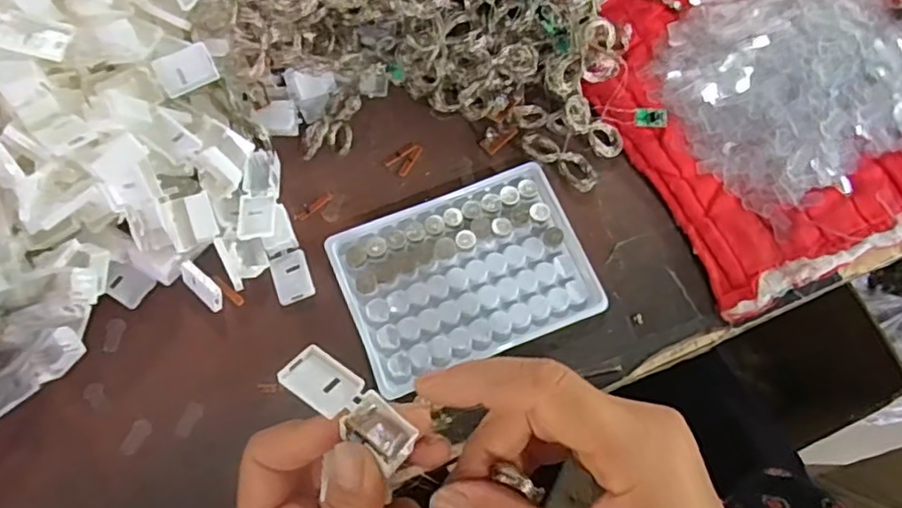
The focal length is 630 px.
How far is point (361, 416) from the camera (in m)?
0.227
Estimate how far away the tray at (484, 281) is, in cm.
34.4
